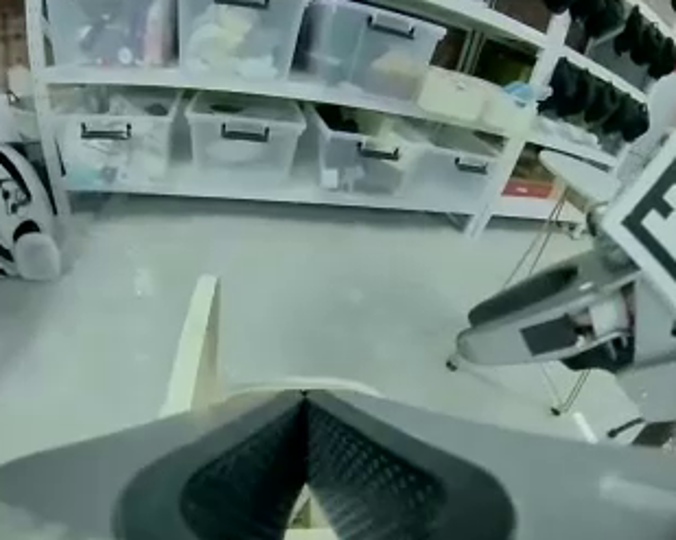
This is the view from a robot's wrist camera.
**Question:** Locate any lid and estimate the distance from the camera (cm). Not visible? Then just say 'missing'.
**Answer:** (x=195, y=342), 21.3 cm

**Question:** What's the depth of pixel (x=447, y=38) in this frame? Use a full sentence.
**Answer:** The photo places pixel (x=447, y=38) at a depth of 152.7 cm.

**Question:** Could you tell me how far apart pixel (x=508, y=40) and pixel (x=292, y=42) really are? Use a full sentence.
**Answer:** The direct distance between pixel (x=508, y=40) and pixel (x=292, y=42) works out to 129.9 cm.

